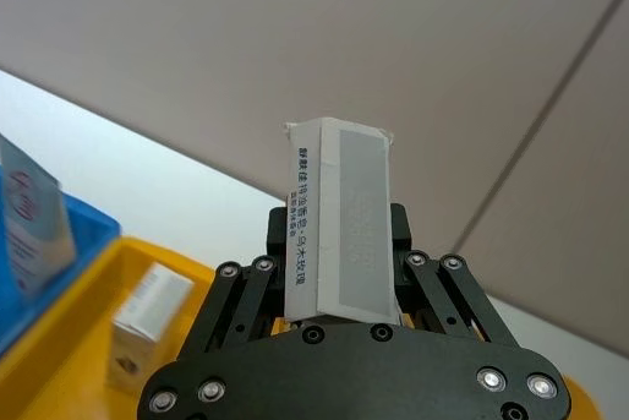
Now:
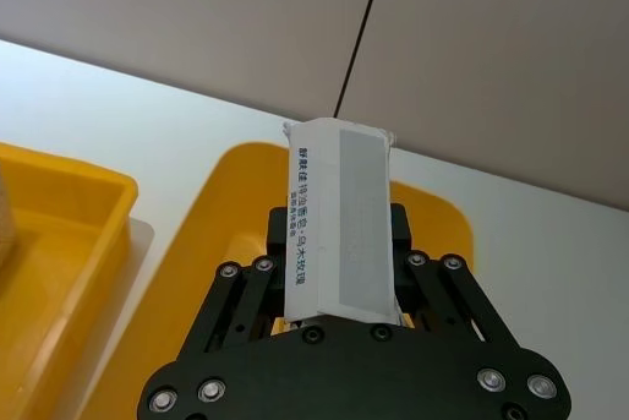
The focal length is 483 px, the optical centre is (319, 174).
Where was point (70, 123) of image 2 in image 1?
[222, 237]
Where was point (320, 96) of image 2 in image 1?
[442, 244]
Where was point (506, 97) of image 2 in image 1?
[628, 278]
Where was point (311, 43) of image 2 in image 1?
[447, 200]
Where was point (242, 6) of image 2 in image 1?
[392, 161]
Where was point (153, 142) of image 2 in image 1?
hidden
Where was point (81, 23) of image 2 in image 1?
[242, 149]
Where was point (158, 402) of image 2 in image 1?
on the gripper
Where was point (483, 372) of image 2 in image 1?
on the gripper
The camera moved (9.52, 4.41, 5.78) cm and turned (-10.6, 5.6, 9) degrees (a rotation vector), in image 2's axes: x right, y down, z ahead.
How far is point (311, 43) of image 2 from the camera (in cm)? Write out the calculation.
In image 1: (447, 200)
Lens distortion: small
Corrected for the turn = (447, 200) rotated by (10.6, -5.6, -9) degrees = (394, 94)
Parallax in x = 394 - 311 = 83 px
Pixels from centre = 394 - 319 = 75 px
Depth = (focal length · move right - pixels from centre · move ahead) / parallax = (483 · 9.52 - 75 · 5.78) / 83 = (4598.16 - 433.5) / 83 = 4164.66 / 83 = 50.2 cm
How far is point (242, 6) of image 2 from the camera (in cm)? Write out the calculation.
In image 1: (392, 161)
Lens distortion: small
Corrected for the turn = (392, 161) rotated by (10.6, -5.6, -9) degrees = (335, 63)
Parallax in x = 335 - 242 = 93 px
Pixels from centre = 335 - 319 = 16 px
Depth = (focal length · move right - pixels from centre · move ahead) / parallax = (483 · 9.52 - 16 · 5.78) / 93 = (4598.16 - 92.48) / 93 = 4505.68 / 93 = 48.4 cm
